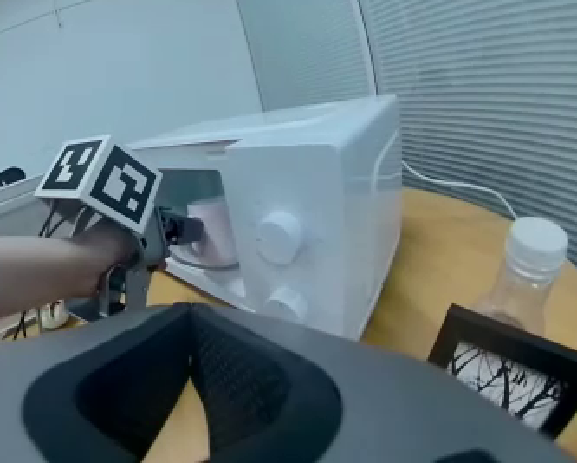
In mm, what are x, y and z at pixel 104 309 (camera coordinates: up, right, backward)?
(-79, -158, -199)

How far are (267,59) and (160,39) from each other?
89.7cm

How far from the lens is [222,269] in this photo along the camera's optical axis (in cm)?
40.6

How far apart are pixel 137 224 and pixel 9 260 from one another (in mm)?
106

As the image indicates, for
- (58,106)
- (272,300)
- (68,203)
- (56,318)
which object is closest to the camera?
(68,203)

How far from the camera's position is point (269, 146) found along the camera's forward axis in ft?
0.593

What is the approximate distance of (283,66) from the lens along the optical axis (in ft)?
4.588

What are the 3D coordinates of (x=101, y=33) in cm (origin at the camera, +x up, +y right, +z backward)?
(148.2, -133.1, -125.0)

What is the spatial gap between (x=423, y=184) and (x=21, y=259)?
1043mm

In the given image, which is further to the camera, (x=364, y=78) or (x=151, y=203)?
(x=364, y=78)

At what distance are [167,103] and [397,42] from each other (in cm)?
163.8

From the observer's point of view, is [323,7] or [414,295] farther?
[323,7]

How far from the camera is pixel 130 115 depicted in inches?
62.48

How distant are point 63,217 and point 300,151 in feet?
0.694

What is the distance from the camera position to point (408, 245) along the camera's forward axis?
48.3 centimetres

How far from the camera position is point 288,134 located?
0.206 meters

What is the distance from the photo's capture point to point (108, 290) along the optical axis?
7.79 inches

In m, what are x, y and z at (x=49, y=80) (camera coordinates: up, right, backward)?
(1.091, -1.736, -1.179)

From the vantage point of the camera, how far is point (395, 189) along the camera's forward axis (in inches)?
14.82

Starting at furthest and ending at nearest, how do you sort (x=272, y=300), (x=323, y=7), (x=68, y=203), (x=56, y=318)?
(x=323, y=7) → (x=56, y=318) → (x=272, y=300) → (x=68, y=203)

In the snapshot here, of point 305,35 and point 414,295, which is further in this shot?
point 305,35

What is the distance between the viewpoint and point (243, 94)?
1.886 metres

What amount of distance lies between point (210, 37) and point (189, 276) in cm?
204.2
